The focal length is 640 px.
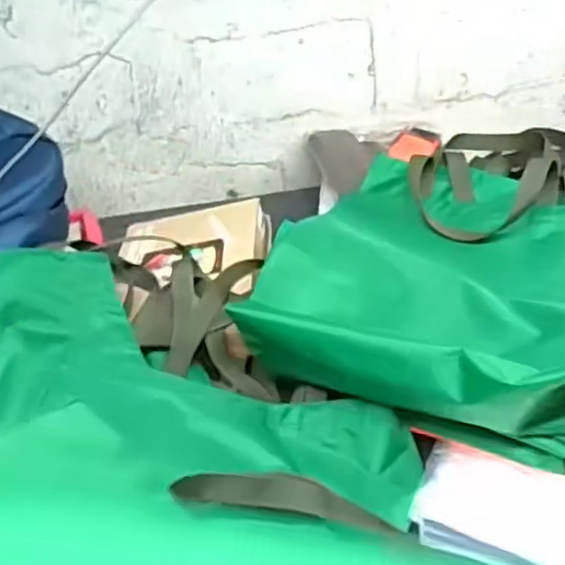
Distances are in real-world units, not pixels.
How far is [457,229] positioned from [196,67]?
0.564 meters

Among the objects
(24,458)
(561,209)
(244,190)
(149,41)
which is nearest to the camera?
(24,458)

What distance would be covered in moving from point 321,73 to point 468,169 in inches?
14.71

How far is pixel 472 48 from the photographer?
111.6 cm

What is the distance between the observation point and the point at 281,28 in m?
1.088

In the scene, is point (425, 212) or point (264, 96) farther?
point (264, 96)

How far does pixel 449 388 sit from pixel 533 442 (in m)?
0.097

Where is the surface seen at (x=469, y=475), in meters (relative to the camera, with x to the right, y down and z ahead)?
(0.181, 0.187, 0.606)

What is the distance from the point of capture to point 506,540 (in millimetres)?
566

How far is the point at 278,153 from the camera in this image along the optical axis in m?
1.185

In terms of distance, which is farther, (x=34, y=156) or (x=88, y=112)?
(x=88, y=112)

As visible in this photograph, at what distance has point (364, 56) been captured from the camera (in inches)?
43.89

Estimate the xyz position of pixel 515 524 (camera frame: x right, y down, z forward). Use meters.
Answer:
(0.212, 0.220, 0.568)

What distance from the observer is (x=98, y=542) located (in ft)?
1.278

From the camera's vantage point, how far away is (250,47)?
3.618 feet

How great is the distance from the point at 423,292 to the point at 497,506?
231mm

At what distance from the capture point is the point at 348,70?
112.3cm

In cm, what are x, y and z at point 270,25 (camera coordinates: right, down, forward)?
(-1.8, -42.7, 108.3)

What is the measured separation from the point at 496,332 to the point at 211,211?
1.637ft

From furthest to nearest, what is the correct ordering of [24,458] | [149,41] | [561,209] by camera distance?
[149,41] > [561,209] > [24,458]

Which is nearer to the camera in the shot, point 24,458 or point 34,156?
point 24,458

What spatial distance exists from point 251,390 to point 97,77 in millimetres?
661

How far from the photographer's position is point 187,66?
1110mm
